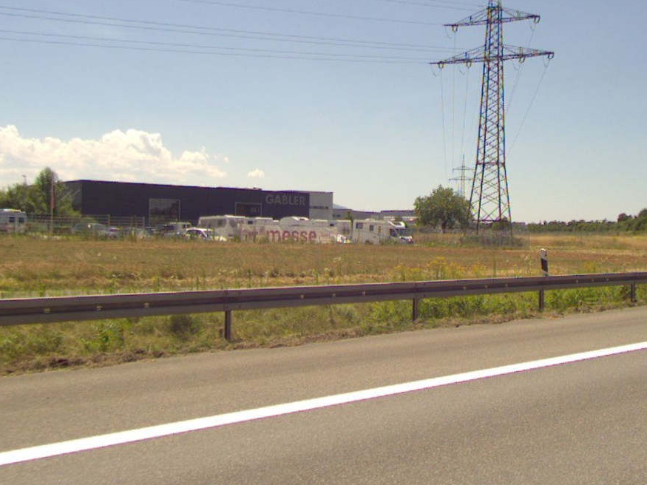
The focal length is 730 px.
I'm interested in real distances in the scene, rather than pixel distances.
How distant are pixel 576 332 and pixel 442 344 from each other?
277 centimetres

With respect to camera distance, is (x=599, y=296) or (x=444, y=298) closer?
(x=444, y=298)

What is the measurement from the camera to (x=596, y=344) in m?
10.4

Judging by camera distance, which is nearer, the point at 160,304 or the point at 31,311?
the point at 31,311

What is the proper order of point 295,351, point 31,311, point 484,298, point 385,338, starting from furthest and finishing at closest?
point 484,298, point 385,338, point 295,351, point 31,311

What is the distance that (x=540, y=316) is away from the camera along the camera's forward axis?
1414 cm

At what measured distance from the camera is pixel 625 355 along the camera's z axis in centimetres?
936

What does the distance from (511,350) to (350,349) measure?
85.3 inches

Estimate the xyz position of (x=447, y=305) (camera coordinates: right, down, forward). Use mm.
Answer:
(2824, 1366, 16555)

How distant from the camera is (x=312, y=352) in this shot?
383 inches

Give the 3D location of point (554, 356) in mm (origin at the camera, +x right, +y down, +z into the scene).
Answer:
(3054, 1448, 9636)

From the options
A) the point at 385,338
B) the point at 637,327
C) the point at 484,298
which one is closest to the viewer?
the point at 385,338

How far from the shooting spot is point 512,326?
1255 cm

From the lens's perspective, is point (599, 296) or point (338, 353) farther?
point (599, 296)

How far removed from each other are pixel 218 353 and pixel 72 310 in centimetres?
191

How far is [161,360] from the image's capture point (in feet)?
29.5

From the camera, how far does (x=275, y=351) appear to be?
32.2 feet

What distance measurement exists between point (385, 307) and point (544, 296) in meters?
5.38

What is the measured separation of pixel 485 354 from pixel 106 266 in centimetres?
1185

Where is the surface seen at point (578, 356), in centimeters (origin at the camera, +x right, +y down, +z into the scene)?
(343, 147, 977)

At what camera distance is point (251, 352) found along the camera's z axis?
9748 millimetres

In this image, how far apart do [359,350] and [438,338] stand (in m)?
1.79

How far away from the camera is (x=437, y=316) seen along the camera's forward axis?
1358 centimetres
